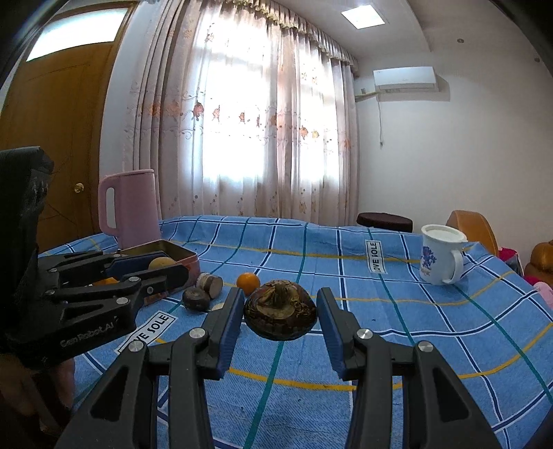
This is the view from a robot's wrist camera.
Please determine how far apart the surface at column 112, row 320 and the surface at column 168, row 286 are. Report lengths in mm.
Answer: 66
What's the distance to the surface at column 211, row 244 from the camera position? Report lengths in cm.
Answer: 51.3
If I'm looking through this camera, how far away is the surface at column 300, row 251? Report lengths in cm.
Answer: 46.3
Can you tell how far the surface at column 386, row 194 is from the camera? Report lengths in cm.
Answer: 229.2
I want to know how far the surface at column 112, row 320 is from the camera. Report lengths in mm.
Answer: 72
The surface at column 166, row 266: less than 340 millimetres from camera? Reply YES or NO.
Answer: YES
